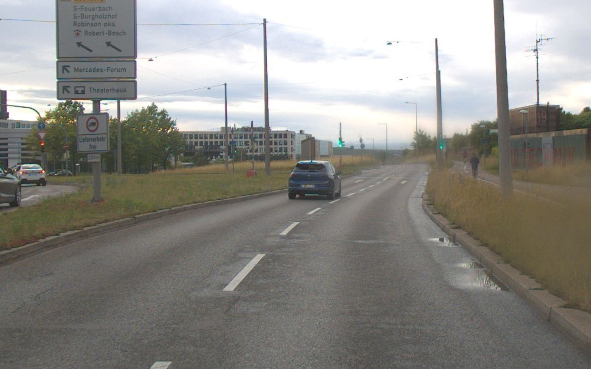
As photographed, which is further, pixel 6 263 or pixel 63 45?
pixel 63 45

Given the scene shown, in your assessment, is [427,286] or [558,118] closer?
[427,286]

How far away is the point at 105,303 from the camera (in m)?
7.53

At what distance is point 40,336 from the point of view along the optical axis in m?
6.18

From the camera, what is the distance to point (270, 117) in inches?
2307

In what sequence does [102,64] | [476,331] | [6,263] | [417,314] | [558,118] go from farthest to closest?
[558,118], [102,64], [6,263], [417,314], [476,331]

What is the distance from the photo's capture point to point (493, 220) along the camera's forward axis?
11.6 metres

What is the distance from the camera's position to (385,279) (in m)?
8.87

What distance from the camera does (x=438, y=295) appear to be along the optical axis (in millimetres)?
8038

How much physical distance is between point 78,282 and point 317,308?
310 cm

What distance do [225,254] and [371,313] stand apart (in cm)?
438

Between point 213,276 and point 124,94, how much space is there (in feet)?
39.4

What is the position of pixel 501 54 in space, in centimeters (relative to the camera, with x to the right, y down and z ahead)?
(633, -380, 2233)

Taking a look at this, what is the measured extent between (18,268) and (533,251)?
6416mm

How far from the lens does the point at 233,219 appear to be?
1696 centimetres

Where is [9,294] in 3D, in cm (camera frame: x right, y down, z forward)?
(-297, 109, 805)

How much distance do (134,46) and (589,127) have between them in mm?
38526

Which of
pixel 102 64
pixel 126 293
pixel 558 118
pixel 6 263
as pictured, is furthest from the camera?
pixel 558 118

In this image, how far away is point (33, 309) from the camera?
23.7 feet

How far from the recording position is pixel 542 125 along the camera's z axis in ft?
196

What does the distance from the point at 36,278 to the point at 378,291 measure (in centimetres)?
402

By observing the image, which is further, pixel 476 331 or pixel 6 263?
pixel 6 263

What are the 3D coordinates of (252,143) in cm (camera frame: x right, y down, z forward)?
(-403, -368, 6986)
